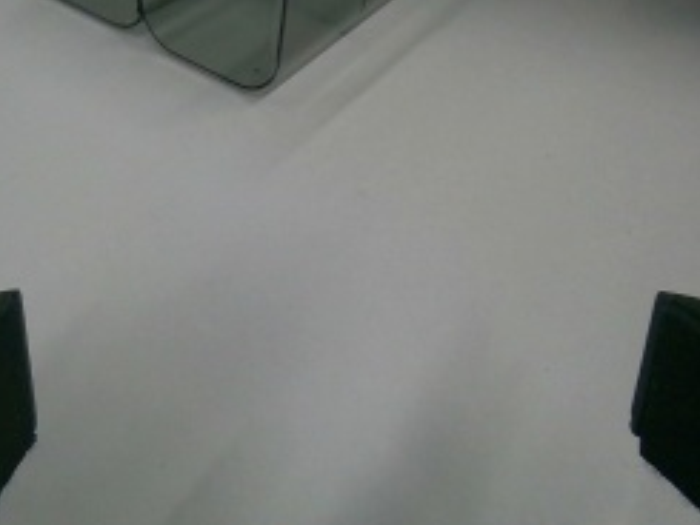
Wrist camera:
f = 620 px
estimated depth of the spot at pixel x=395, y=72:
25 centimetres
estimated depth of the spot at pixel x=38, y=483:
13 centimetres
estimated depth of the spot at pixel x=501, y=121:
24 centimetres
